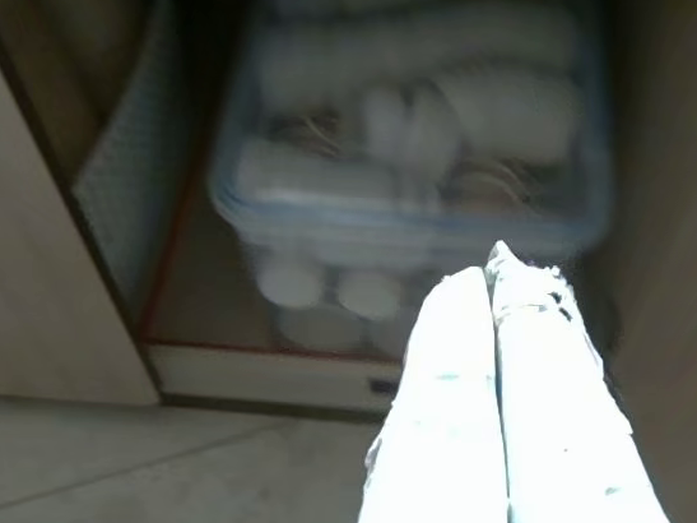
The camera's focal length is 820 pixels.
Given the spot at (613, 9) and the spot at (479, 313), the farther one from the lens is the spot at (613, 9).
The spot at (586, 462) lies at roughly 3 inches from the camera.
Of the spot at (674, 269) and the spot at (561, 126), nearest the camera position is the spot at (674, 269).
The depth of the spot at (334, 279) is 27 inches.
